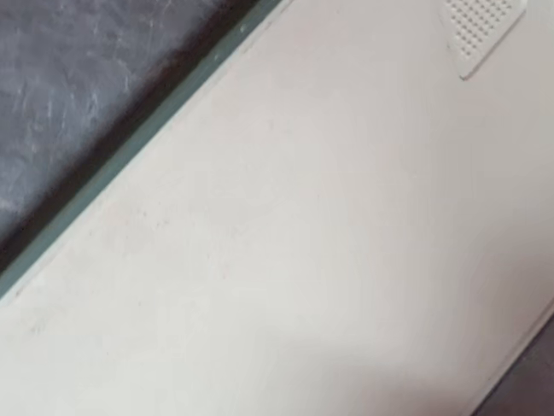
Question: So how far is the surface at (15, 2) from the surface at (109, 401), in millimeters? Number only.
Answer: 135

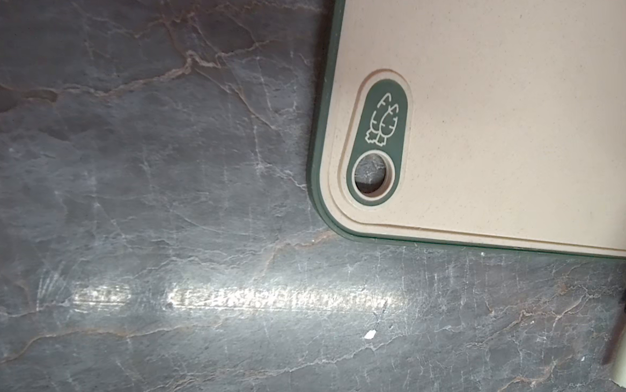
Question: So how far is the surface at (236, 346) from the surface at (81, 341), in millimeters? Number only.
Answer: 73

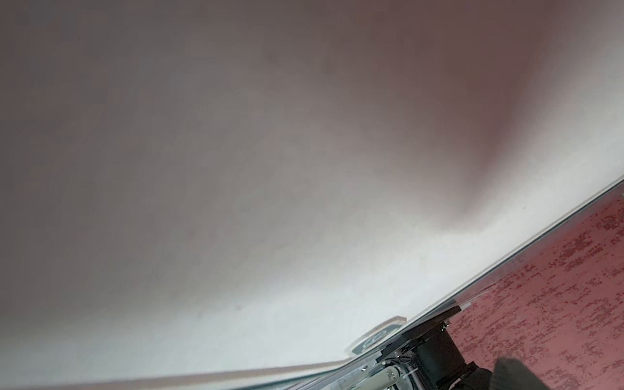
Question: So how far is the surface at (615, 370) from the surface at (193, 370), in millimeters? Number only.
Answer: 791

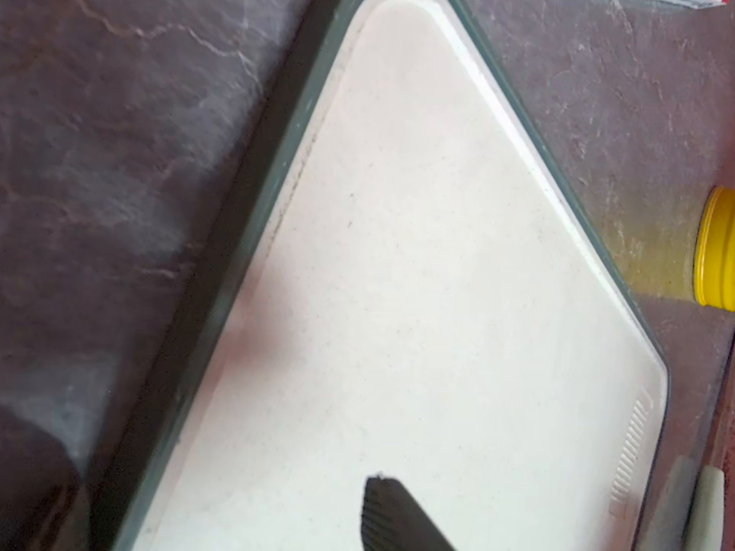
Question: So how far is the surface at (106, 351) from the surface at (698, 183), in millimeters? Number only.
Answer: 465

